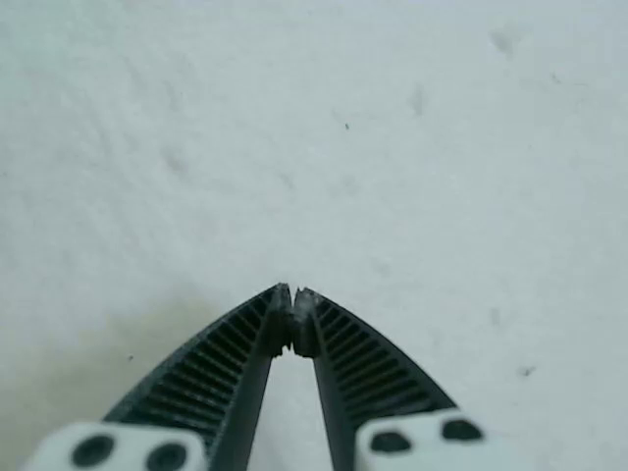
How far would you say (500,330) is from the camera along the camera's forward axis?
0.757 ft

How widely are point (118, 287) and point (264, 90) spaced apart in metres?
0.12

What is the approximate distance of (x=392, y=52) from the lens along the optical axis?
256mm

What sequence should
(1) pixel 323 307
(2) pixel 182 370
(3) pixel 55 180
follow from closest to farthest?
(2) pixel 182 370
(1) pixel 323 307
(3) pixel 55 180

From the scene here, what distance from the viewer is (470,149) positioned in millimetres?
251

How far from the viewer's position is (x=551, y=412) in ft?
0.74

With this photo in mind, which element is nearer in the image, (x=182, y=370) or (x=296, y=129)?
(x=182, y=370)

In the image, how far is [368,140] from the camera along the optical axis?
24.0 centimetres

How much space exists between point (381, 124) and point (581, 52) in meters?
0.15

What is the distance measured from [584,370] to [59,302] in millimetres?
260

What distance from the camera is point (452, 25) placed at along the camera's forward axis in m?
0.27

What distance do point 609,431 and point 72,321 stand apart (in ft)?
0.89

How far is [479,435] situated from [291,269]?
145mm

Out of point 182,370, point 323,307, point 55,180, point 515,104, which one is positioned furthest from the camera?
point 515,104

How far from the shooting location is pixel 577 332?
0.24 metres

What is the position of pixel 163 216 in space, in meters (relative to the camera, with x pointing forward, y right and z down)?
(0.210, -0.068, -0.006)

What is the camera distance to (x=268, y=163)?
0.23 metres

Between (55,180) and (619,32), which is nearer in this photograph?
(55,180)

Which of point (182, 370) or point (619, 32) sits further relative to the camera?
point (619, 32)

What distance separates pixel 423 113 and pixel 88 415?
221mm

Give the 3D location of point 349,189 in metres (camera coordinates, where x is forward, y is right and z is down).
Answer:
(0.231, 0.022, -0.020)

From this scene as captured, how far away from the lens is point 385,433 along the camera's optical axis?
3.03 inches

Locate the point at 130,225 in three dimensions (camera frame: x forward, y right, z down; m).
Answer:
(0.207, -0.082, -0.002)
